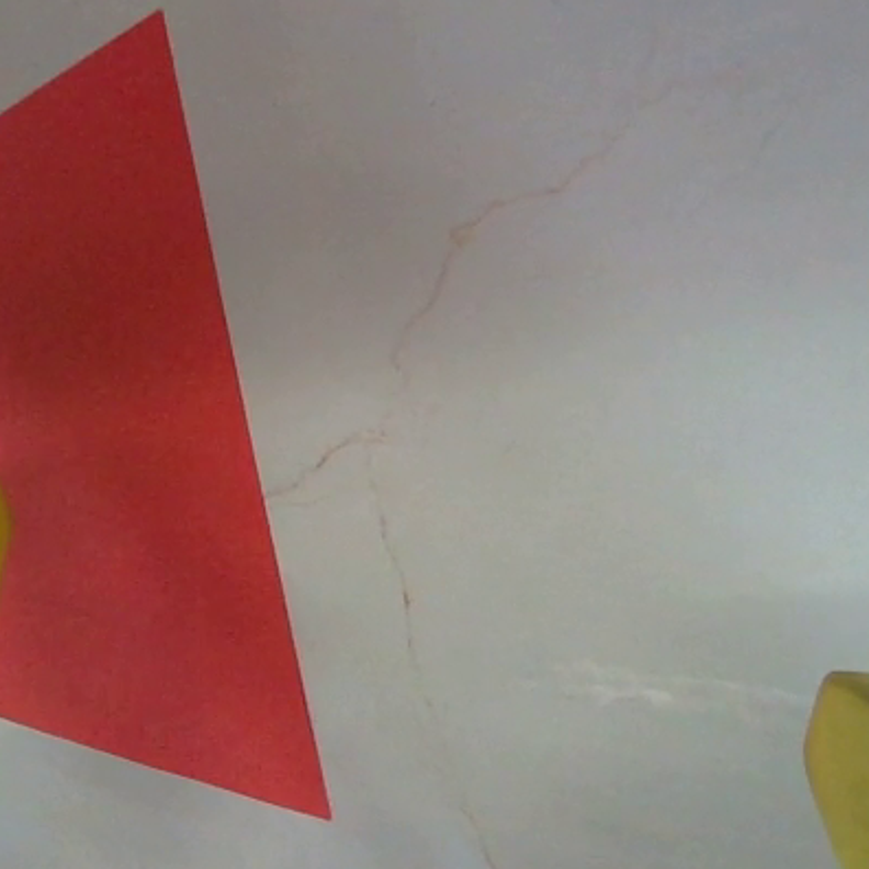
How far does the hand have to reach forward to get level with the red paper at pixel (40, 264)? Answer: around 0.166 m
For the red paper, what's the left/right correction for the gripper? Answer: 0.097 m left
